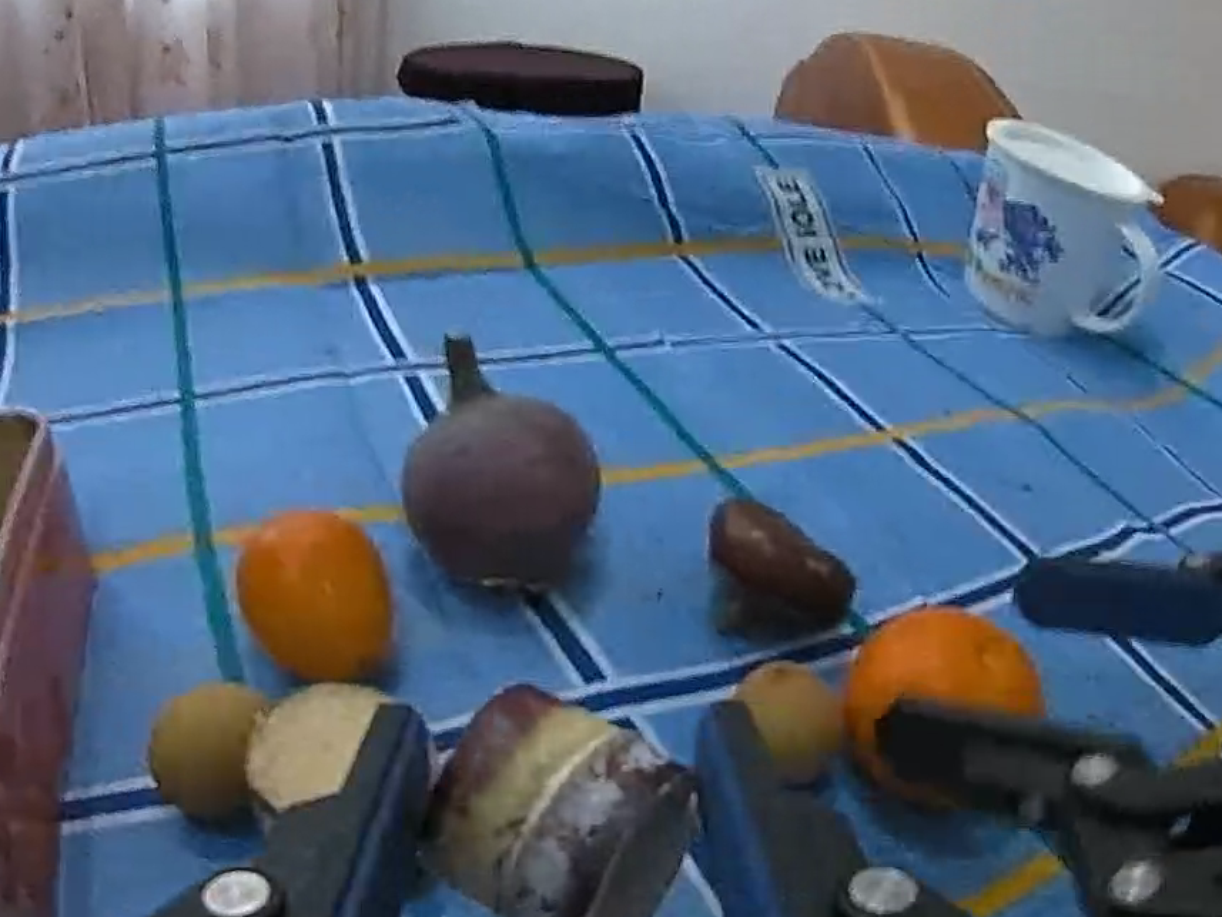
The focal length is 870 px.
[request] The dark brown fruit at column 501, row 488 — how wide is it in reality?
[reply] 1.8 inches.
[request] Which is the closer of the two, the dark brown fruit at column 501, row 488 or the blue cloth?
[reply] The dark brown fruit.
